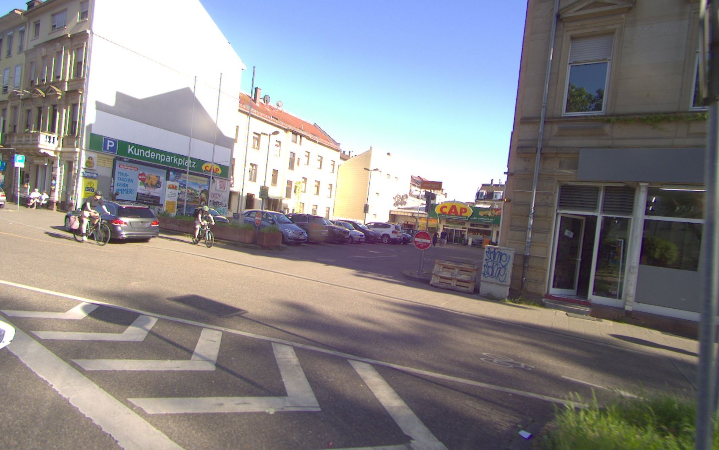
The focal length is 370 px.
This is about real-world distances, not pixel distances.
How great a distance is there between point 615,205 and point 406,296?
5840 mm

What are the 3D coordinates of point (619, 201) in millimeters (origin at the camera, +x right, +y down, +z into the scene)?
(6615, -820, 9454)

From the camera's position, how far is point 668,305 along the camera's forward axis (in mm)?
8916

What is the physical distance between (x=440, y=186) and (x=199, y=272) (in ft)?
26.4

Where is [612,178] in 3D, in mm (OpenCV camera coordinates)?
(6319, -1368, 9289)

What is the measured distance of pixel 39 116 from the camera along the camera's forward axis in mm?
27001

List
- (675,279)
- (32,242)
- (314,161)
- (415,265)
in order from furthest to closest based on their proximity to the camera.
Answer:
1. (314,161)
2. (415,265)
3. (32,242)
4. (675,279)

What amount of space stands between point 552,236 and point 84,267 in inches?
458

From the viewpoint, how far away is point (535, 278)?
1017 centimetres

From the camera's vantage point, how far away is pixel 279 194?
46627mm

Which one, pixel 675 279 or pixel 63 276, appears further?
pixel 675 279

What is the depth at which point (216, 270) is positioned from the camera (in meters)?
10.6

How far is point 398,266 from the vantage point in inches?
647

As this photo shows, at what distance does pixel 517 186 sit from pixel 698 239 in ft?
15.1

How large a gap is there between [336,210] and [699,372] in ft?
170

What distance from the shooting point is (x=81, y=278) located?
23.4ft

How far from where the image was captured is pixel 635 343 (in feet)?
24.6

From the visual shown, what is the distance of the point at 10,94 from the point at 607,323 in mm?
41971

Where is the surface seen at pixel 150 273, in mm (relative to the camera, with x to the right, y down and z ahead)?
(-4886, 869, 8584)

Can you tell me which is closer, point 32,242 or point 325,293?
point 325,293

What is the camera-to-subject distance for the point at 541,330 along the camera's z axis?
25.2 feet

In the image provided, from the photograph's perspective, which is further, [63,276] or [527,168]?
[527,168]

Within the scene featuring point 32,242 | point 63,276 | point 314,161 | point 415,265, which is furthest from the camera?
point 314,161
